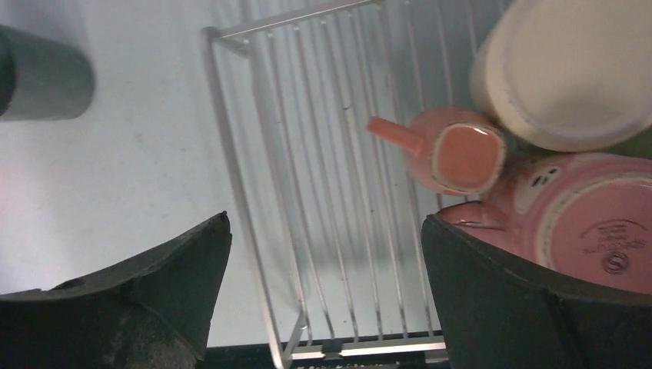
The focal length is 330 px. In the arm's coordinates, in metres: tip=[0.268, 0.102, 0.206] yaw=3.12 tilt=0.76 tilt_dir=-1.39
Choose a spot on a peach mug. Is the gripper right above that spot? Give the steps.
Peach mug: at (454, 145)
Where the gripper would land: (362, 173)
Error right in the picture: about 0.064 m
Error up in the picture: about 0.032 m
Picture right, in the arm's axes = (cos(yaw), sin(yaw)) = (cos(3.12), sin(3.12)) = (-1.000, 0.022)
Picture up, in the arm's axes = (-sin(yaw), cos(yaw)) = (-0.022, -1.000)
Move = error right * picture right + error up * picture up = 0.064 * (-1.000, 0.022) + 0.032 * (-0.022, -1.000) = (-0.065, -0.031) m
Target = tip + move = (0.268, 0.102) + (-0.065, -0.031) = (0.203, 0.071) m
Length of the move = sqrt((-0.065)^2 + (-0.031)^2) = 0.072 m
Lined up (within 0.02 m)? 0.072 >= 0.02, so no
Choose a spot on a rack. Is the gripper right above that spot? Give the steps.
Rack: at (338, 61)
Where the gripper would land: (362, 173)
Error right in the picture: about -0.026 m
Error up in the picture: about 0.110 m
Picture right, in the arm's axes = (cos(yaw), sin(yaw)) = (cos(3.12), sin(3.12)) = (-1.000, 0.022)
Picture up, in the arm's axes = (-sin(yaw), cos(yaw)) = (-0.022, -1.000)
Move = error right * picture right + error up * picture up = -0.026 * (-1.000, 0.022) + 0.110 * (-0.022, -1.000) = (0.024, -0.111) m
Target = tip + move = (0.268, 0.102) + (0.024, -0.111) = (0.292, -0.009) m
Length of the move = sqrt(0.024^2 + (-0.111)^2) = 0.114 m
Lined up (within 0.02 m)? 0.114 >= 0.02, so no
